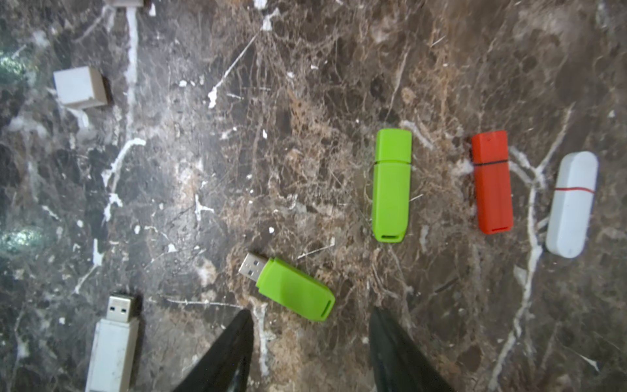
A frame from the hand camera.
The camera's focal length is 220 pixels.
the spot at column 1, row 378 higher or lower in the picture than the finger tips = lower
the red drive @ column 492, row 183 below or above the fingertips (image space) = above
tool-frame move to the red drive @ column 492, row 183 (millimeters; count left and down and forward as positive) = (-103, -37, 54)
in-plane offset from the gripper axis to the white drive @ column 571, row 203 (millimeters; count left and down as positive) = (-153, -25)
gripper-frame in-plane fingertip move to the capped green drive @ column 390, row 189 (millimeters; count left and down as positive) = (-42, -36)
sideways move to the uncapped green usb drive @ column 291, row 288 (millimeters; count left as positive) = 13
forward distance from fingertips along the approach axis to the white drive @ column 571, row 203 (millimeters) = 53
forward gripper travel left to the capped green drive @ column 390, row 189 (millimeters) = 48
